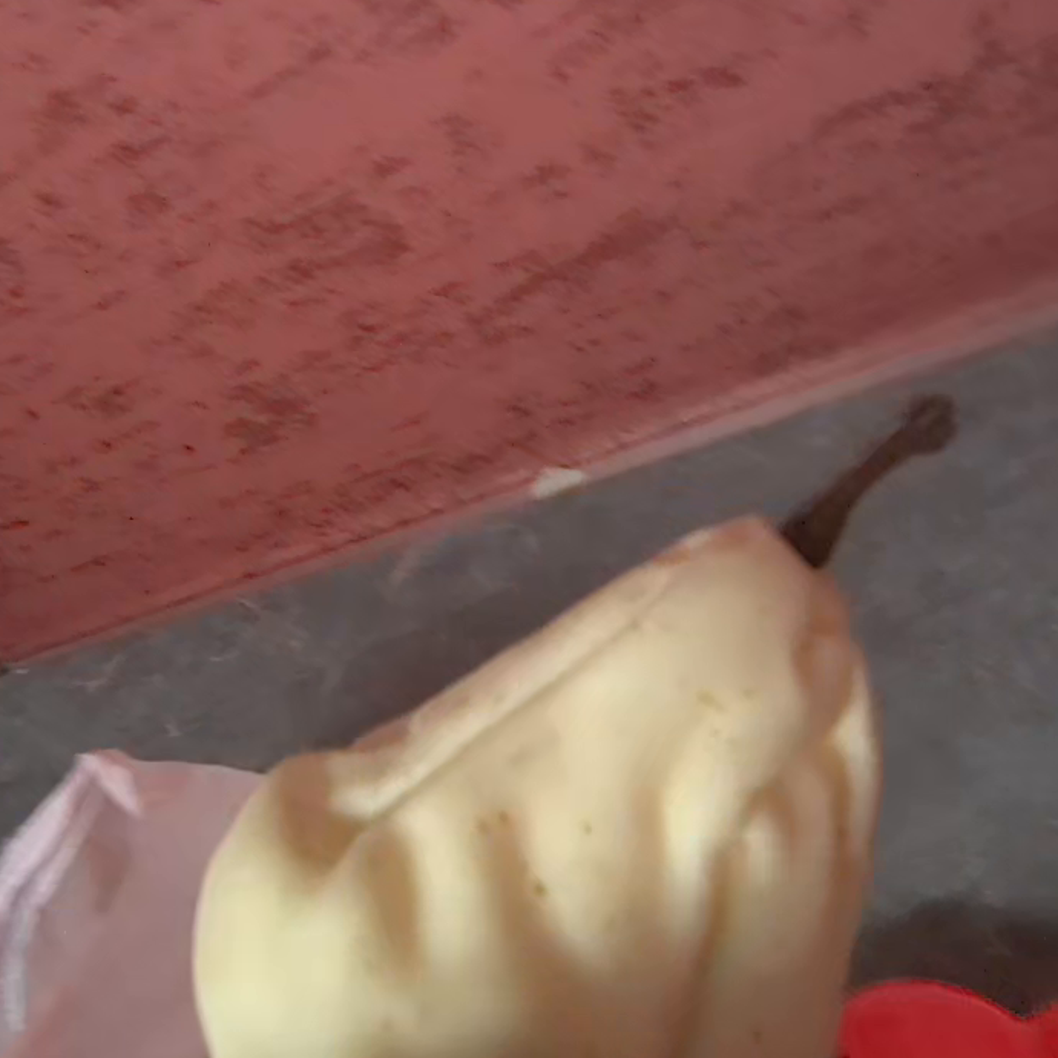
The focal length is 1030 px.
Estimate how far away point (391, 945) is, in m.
0.076
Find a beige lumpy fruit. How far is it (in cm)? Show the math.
Position in the image: (523, 939)
Edge pixels: (200, 1009), (839, 1009)
Size in the image = 839 − 200 = 639 px
Real size ≈ 5.1 cm
Depth = focal length × real size / size in the image = 1030 × 5.1 / 639 = 8.2 cm
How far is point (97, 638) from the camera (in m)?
0.837
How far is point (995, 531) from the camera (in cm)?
48.5
